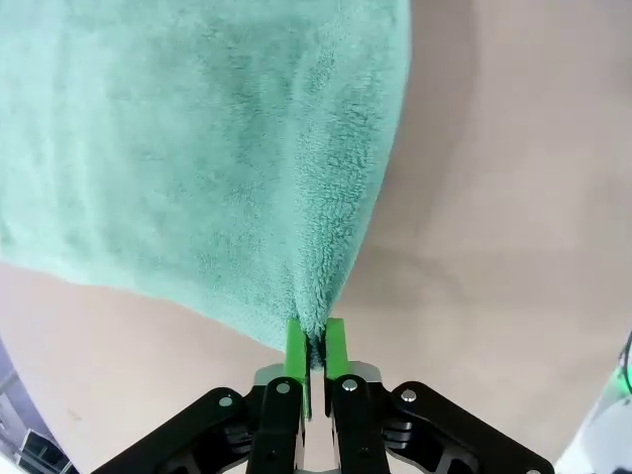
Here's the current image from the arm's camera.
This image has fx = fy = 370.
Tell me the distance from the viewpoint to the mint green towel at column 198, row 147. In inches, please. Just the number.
7.1

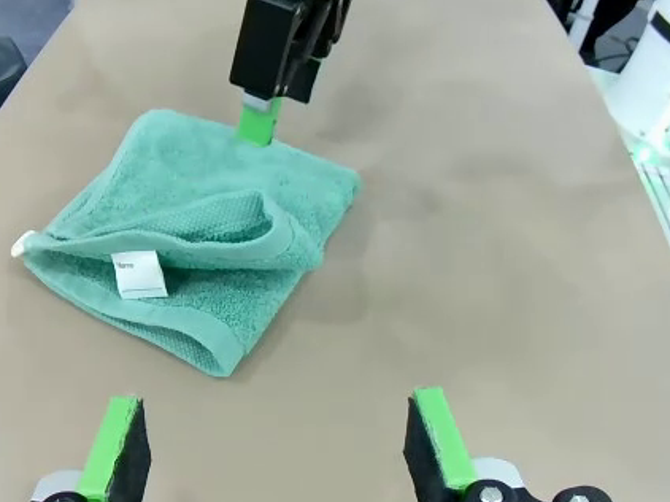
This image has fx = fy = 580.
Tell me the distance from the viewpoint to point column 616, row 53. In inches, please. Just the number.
96.8

